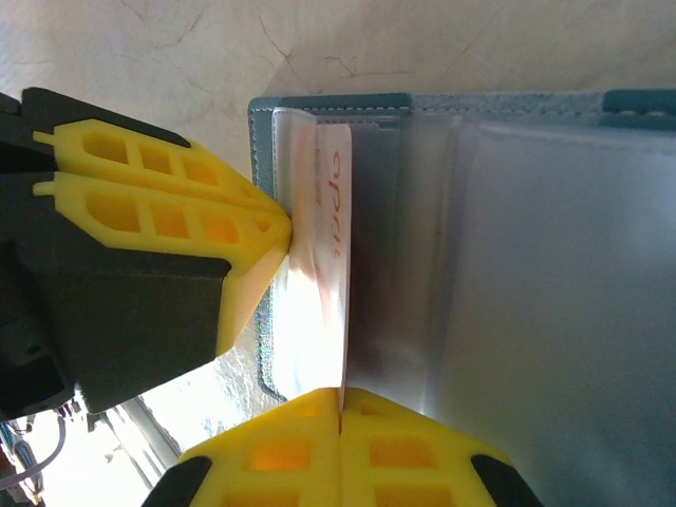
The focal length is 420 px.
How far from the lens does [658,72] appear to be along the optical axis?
0.212 ft

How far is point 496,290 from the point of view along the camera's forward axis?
0.297 ft

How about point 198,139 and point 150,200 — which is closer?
point 150,200

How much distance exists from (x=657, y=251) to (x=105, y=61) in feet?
0.714

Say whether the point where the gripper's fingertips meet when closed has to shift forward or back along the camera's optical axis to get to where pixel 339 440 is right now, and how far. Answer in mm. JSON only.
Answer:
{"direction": "back", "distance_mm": 25}

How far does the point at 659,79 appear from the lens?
6.5 centimetres

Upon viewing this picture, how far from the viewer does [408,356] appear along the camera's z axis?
0.112 metres

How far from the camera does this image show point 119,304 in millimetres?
80

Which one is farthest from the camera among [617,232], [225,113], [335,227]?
[225,113]

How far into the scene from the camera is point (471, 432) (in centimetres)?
10.4

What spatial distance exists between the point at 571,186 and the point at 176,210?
8.2 centimetres

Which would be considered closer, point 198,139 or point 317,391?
point 317,391

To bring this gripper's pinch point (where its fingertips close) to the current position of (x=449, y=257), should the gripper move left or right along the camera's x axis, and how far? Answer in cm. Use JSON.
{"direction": "right", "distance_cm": 2.6}

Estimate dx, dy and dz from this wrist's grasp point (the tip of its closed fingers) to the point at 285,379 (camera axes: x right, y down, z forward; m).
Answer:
(-0.019, 0.011, 0.059)

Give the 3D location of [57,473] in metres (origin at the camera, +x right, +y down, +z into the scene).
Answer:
(-0.375, 0.298, 0.560)

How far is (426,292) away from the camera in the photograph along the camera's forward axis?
10.3 centimetres

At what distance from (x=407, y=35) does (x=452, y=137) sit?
2.5cm

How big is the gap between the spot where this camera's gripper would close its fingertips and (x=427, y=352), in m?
0.029

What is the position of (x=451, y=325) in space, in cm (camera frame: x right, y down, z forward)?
(2.9, 1.7, 10.0)

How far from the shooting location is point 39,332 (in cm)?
8.4

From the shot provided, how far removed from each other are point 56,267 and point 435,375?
8.7 cm

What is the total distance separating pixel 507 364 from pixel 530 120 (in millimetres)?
52

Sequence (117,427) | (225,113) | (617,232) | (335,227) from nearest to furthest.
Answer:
(617,232), (335,227), (225,113), (117,427)

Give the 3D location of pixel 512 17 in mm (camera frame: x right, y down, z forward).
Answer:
(33, -44, 76)

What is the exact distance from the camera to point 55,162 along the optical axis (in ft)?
0.284
